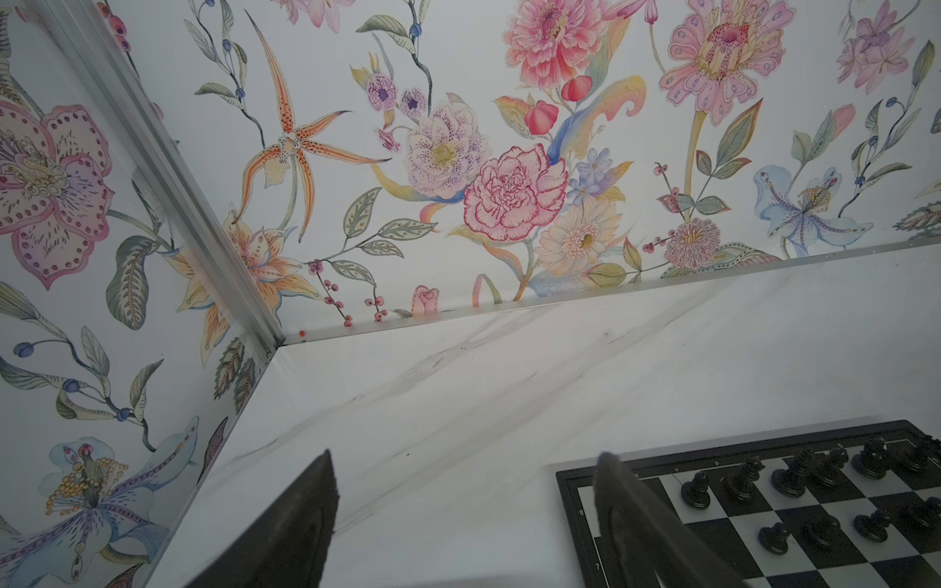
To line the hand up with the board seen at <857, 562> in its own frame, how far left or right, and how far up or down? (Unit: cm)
27.4 cm right and 17.6 cm down
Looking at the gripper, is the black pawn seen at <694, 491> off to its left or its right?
right
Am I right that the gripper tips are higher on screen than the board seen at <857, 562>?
yes
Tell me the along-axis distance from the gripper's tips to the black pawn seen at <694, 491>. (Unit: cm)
10.5 cm
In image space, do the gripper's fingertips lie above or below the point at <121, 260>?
below
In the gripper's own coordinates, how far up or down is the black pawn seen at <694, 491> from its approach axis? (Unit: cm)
17.0 cm down
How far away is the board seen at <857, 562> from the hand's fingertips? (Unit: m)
0.331 m
